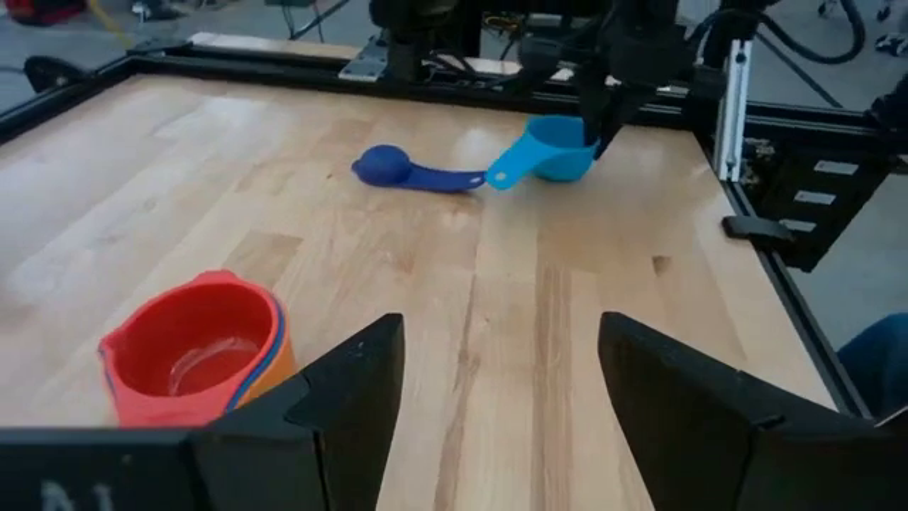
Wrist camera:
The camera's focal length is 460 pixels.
As viewed by the camera, the gripper fingers sit, relative to the orange cup at x=196, y=355, on the right.
the blue cup at x=549, y=154 is the destination; in depth from the camera, the orange cup at x=196, y=355 goes farther
Carrying the orange cup at x=196, y=355 to the blue cup at x=549, y=154 means a horizontal move to the right in the frame.
The vertical direction in the picture that takes the orange cup at x=196, y=355 to the blue cup at x=549, y=154 is up.
